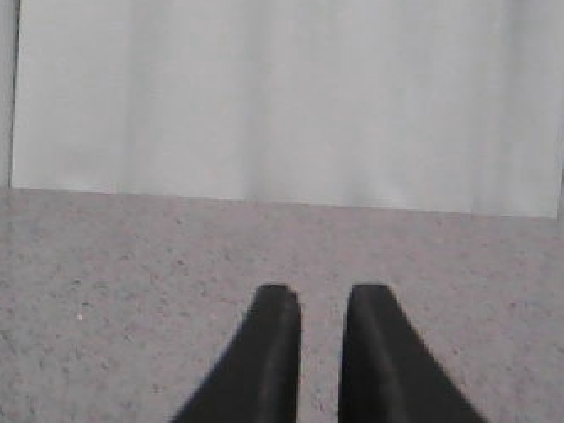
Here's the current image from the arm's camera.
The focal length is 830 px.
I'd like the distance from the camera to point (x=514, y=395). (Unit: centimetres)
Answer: 43.7 cm.
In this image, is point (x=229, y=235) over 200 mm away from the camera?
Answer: Yes.
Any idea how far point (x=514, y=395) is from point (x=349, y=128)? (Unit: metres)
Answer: 0.283 m.
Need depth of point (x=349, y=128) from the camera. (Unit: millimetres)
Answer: 662 mm.
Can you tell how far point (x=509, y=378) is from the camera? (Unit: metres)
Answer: 0.452 m.
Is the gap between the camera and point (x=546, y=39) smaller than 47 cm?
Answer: No.
